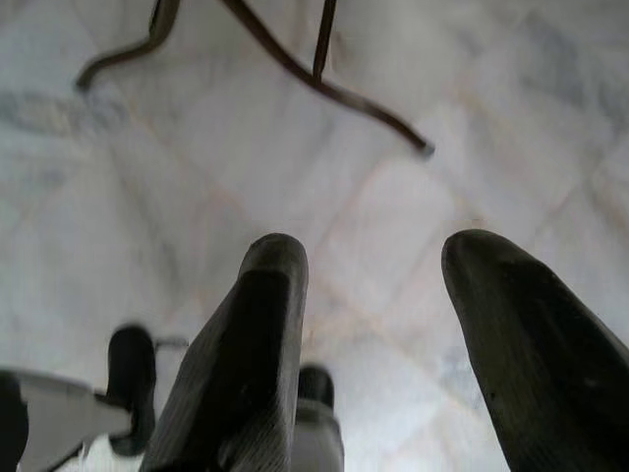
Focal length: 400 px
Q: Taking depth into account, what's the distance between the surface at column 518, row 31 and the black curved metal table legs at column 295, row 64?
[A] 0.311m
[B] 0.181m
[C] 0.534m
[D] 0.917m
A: [C] 0.534m
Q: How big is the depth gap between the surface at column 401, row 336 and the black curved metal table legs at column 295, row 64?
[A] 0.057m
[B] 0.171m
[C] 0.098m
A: [C] 0.098m
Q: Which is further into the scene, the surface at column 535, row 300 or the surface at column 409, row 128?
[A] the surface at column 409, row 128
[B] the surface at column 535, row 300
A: [A] the surface at column 409, row 128
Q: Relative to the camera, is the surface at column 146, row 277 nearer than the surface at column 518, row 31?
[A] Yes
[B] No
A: [A] Yes
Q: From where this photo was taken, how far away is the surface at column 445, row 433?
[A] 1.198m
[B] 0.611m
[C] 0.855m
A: [B] 0.611m
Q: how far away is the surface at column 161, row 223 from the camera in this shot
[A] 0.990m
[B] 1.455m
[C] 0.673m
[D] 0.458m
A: [C] 0.673m
